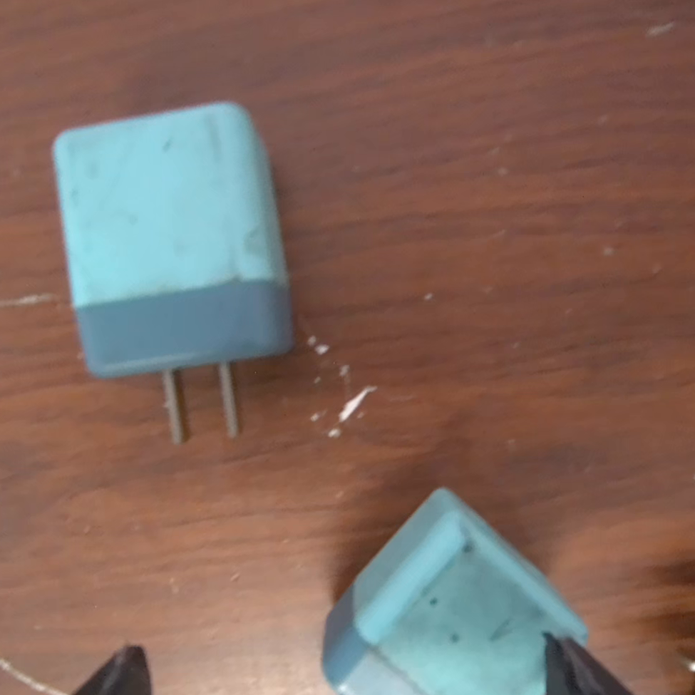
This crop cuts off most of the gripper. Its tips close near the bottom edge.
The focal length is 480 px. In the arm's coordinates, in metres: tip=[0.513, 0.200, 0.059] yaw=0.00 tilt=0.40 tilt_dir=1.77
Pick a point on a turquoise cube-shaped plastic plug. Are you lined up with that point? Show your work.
Turquoise cube-shaped plastic plug: pixel (447, 637)
Going straight down, the gripper lands at: (347, 655)
Offset right in the image ≈ 0.021 m
Offset up in the image ≈ 0.004 m
Image right, in the arm's axes = (cos(yaw), sin(yaw)) = (cos(0.00), sin(0.00)) = (1.000, 0.000)
Image up, in the arm's axes = (-sin(yaw), cos(yaw)) = (0.000, 1.000)
Move = offset right × image right + offset up × image up = 0.021 × (1.000, 0.000) + 0.004 × (0.000, 1.000) = (0.021, 0.004) m
Goal = tip + move = (0.513, 0.200) + (0.021, 0.004) = (0.534, 0.204) m
Distance to move = √(0.021² + 0.004²) = 0.021 m
Lined up (within 0.02 m)? 0.021 ≥ 0.02, so no
